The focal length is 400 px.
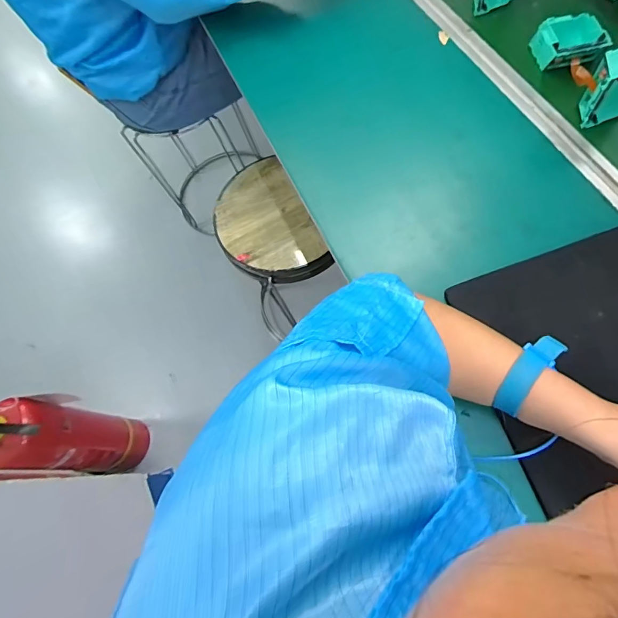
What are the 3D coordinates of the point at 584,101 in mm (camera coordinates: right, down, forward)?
(352, -266, 460)

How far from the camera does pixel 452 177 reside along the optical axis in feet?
1.552

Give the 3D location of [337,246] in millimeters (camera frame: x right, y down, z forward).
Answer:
(36, -73, 460)

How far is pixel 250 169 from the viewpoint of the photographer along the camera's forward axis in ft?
2.963

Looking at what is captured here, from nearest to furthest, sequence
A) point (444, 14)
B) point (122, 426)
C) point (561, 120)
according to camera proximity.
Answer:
point (561, 120), point (444, 14), point (122, 426)

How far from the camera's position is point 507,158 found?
18.17 inches

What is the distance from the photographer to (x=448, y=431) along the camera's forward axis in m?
0.237

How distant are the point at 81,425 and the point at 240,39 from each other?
85.9 centimetres

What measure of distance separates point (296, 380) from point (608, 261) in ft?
1.198

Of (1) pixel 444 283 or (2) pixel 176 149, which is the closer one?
(1) pixel 444 283

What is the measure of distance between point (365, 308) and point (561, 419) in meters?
0.171

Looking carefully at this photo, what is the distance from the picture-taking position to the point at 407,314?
0.311 metres

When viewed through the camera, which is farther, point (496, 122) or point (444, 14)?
point (444, 14)

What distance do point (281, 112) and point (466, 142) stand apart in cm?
25.8

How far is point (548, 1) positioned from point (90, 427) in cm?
120.4

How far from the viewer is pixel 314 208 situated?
492mm

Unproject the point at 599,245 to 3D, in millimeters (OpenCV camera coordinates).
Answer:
(297, -65, 375)

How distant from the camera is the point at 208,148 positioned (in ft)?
5.050

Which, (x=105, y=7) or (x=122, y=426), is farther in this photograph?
(x=122, y=426)

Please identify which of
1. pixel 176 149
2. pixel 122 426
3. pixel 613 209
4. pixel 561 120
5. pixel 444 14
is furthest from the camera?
pixel 176 149

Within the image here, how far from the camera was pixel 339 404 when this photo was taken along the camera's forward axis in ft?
0.587

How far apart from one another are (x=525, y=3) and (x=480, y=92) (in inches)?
7.54

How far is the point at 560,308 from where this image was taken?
14.69 inches
